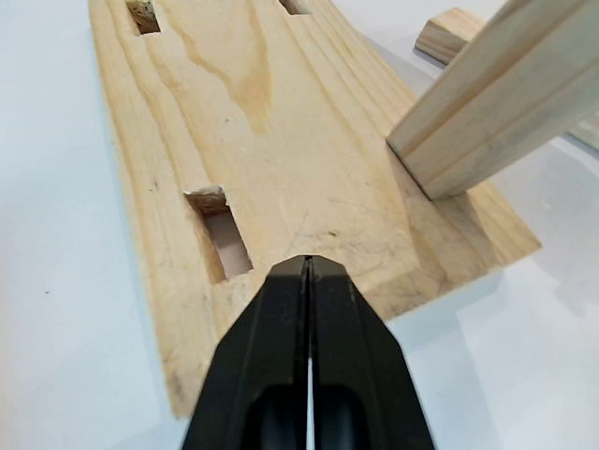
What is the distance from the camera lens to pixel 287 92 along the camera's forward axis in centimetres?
15.2

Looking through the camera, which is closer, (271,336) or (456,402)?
(271,336)

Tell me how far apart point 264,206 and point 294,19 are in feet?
0.469

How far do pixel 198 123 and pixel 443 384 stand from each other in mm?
163

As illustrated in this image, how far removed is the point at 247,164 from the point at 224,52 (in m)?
0.080

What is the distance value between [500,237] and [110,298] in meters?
0.177

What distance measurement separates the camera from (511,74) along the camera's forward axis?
0.097 meters

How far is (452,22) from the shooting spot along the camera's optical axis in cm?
22.3

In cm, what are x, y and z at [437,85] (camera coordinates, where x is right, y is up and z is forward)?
(5.6, 6.8, 12.1)

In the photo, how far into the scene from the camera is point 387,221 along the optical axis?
0.401 ft

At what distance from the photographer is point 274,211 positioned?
0.387 feet

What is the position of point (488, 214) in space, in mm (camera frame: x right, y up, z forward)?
(86, 15, 134)

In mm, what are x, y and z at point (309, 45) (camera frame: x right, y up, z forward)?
(2, 122, 173)

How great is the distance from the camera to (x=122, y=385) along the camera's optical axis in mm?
113

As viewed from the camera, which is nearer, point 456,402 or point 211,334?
point 211,334

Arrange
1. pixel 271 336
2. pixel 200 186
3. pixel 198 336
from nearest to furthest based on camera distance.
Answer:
pixel 271 336 → pixel 198 336 → pixel 200 186

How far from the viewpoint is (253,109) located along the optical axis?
0.142m

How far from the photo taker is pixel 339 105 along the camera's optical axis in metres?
0.153

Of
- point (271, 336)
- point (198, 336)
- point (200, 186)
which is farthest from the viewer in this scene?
point (200, 186)

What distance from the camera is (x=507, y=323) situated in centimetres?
14.3

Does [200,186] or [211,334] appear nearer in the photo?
[211,334]

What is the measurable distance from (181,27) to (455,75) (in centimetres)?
15.5

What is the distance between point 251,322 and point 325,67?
161mm
